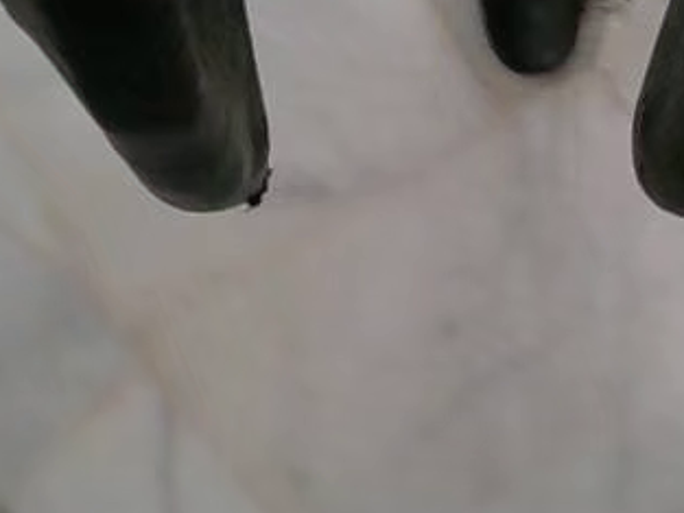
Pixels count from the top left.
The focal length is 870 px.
The surface at x=578, y=498 appears at a camera distance of 63.4cm.
The surface at x=591, y=249 lies at roughly 61.8cm from the camera.
Looking through the camera, the surface at x=206, y=241 is about 64.1cm away.
The range from the camera to the surface at x=215, y=361 is 64.7cm.
